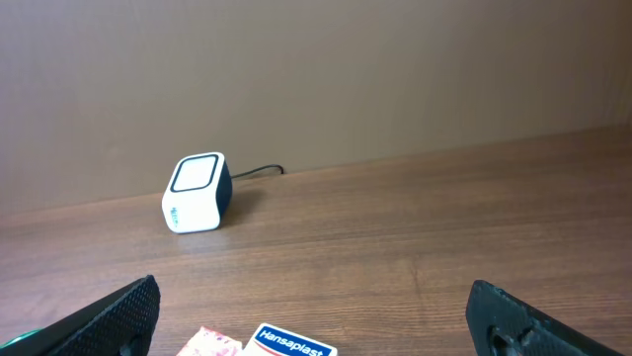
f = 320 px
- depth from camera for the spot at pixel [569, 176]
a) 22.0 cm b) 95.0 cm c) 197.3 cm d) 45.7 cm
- d
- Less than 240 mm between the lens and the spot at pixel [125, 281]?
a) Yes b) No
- b
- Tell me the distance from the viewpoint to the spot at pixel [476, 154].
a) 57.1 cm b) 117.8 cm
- a
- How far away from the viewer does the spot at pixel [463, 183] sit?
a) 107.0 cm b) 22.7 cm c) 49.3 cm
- c
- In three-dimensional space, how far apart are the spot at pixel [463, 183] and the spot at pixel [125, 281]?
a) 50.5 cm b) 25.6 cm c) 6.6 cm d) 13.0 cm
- a
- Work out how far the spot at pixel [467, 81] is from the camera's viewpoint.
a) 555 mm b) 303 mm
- a
